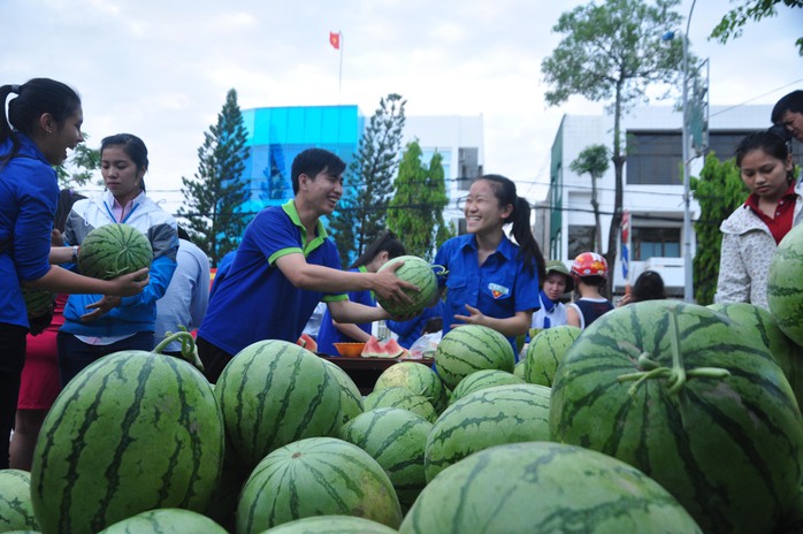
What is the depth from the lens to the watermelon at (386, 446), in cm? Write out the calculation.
Edge pixels: (348, 421), (415, 499)
Actual size across the view ≈ 25.9 cm
Size in pixels = √((415 - 348)² + (499 - 421)²) = 103 px
Focal length ≈ 620 px
Distance = focal length · actual size / size in pixels = 620 · 25.9 / 103 = 155.9 cm
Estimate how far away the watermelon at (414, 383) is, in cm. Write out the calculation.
Edge pixels: (377, 379), (447, 403)
Actual size across the view ≈ 35.6 cm
Size in pixels = √((447 - 377)² + (403 - 379)²) = 74 px
Distance = focal length · actual size / size in pixels = 620 · 35.6 / 74 = 298.3 cm
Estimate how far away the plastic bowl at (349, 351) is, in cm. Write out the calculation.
Edge pixels: (333, 345), (365, 344)
Actual size across the view ≈ 26.2 cm
Size in pixels = √((365 - 333)² + (345 - 344)²) = 32 px
Distance = focal length · actual size / size in pixels = 620 · 26.2 / 32 = 507.6 cm
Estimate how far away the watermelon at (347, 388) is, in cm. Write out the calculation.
Edge pixels: (323, 359), (343, 425)
Actual size across the view ≈ 21.9 cm
Size in pixels = √((343 - 323)² + (425 - 359)²) = 69 px
Distance = focal length · actual size / size in pixels = 620 · 21.9 / 69 = 196.8 cm
